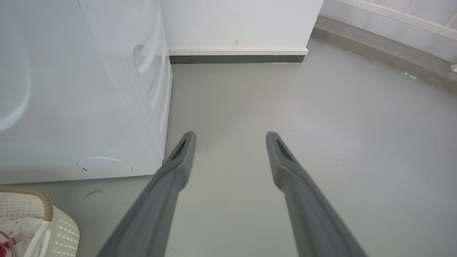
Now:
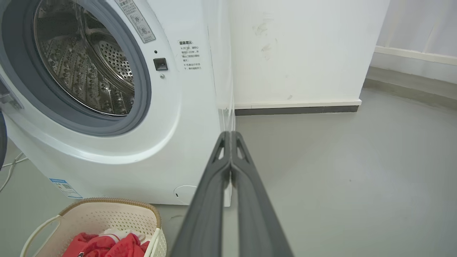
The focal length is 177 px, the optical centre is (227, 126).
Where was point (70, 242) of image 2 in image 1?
out of view
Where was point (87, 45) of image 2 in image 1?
out of view
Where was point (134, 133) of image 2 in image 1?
out of view
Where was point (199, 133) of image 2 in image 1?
[79, 85]
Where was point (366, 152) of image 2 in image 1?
[306, 105]
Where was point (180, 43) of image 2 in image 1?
out of view
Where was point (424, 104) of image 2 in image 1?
[362, 58]
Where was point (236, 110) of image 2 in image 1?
[171, 57]
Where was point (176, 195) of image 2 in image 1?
[84, 169]
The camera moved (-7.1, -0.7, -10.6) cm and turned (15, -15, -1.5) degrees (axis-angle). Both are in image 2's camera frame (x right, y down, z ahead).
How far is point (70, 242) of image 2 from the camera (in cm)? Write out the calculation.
Match in image 1: out of view, so can't triangulate
Estimated depth ~ 47.2 cm
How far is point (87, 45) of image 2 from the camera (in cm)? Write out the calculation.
Match in image 1: out of view, so can't triangulate
Estimated depth ~ 67.0 cm
